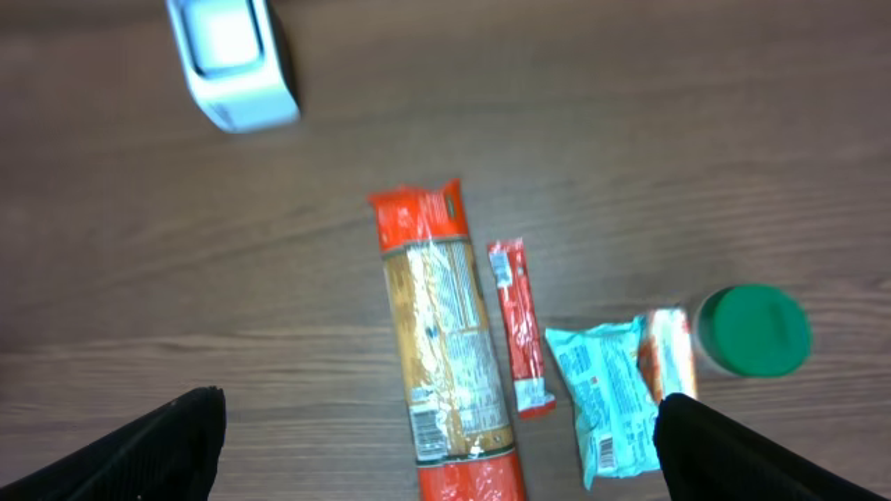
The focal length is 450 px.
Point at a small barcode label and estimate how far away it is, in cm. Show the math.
Pixel: (432, 440)
Opposite edges: (424, 405), (434, 457)
Span in the image = sqrt((434 - 424)^2 + (457 - 405)^2) = 53 px
Real span ≈ 4.2 cm
Distance = focal length * real span / span in the image = 450 * 4.2 / 53 = 35.7 cm
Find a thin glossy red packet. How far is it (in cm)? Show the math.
Pixel: (536, 402)
Opposite edges: (505, 241), (538, 414)
Span in the image = sqrt((538 - 505)^2 + (414 - 241)^2) = 176 px
Real span ≈ 15.6 cm
Distance = focal length * real span / span in the image = 450 * 15.6 / 176 = 39.9 cm
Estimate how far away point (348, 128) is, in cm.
47.2
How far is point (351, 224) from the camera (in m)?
0.449
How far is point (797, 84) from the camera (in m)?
0.433
